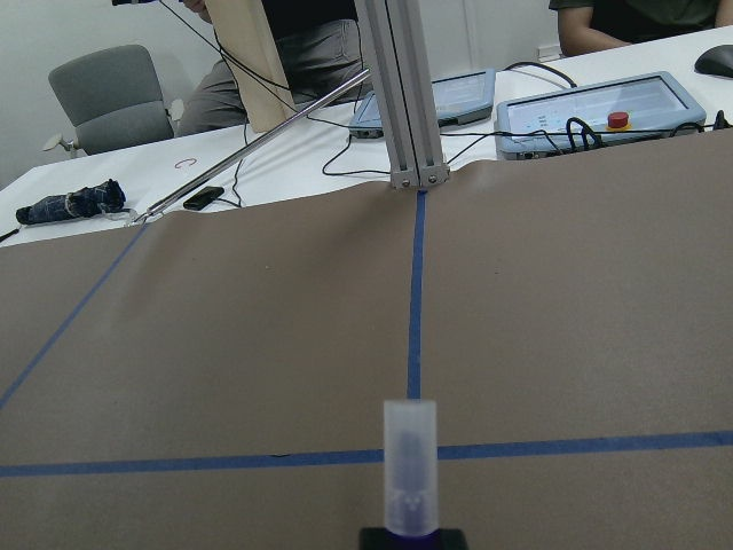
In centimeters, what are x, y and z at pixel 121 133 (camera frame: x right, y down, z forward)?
(-107.3, -61.2, 231.3)

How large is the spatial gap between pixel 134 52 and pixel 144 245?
1922 millimetres

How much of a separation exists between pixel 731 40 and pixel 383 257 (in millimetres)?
988

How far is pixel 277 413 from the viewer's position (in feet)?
1.353

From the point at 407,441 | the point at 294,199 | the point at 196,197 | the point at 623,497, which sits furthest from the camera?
the point at 196,197

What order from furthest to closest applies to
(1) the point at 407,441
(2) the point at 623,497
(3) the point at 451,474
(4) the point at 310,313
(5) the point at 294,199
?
(5) the point at 294,199 > (4) the point at 310,313 > (3) the point at 451,474 > (2) the point at 623,497 > (1) the point at 407,441

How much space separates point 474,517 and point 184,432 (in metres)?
0.235

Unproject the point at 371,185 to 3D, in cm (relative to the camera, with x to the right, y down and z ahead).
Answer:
(0.6, -11.3, 68.1)

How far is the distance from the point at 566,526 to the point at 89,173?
1.400m

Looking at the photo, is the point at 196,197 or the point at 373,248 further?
the point at 196,197

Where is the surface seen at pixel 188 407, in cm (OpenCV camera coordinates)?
(-14.9, 11.2, 44.0)

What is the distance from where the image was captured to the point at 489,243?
52.4cm

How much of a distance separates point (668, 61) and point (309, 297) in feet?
3.127

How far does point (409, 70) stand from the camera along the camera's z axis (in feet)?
1.850

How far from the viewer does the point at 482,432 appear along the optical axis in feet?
1.166

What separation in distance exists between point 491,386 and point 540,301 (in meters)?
0.099

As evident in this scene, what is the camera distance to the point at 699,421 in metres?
0.325

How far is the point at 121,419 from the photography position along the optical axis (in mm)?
447

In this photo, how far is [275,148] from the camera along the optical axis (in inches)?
46.31

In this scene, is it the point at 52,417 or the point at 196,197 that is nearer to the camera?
the point at 52,417

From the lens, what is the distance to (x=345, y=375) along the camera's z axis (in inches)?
16.86

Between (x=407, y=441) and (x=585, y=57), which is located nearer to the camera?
(x=407, y=441)

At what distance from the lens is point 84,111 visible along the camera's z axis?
2.298 meters
